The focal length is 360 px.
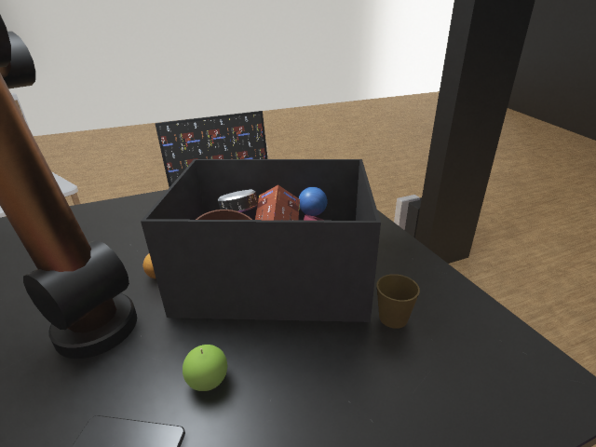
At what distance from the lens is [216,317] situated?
2.345 feet

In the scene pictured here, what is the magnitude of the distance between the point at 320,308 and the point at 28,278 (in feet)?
1.62

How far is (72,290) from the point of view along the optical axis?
23.03 inches

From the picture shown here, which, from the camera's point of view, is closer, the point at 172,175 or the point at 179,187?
the point at 179,187

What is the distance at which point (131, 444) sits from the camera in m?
0.50

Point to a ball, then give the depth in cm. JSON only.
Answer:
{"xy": [313, 201], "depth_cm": 80.8}

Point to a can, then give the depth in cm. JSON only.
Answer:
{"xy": [238, 200], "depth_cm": 77.1}

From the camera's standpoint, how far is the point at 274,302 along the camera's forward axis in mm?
688

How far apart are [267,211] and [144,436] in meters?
0.44

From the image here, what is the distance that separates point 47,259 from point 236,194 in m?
0.37

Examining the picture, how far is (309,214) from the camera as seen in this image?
0.83m

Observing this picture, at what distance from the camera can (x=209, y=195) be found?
91.1 centimetres

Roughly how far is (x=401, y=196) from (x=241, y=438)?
7.637ft

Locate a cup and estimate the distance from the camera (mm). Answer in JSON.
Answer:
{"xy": [396, 290], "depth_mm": 712}

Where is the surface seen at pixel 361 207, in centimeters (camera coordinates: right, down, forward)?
(14.0, -3.6, 79.8)

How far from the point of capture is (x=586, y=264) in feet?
6.17

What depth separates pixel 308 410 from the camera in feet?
1.80

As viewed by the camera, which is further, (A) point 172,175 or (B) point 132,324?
(A) point 172,175

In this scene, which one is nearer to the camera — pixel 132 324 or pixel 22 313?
pixel 132 324

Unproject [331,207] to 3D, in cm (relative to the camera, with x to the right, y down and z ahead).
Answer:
(8.3, -4.1, 91.1)
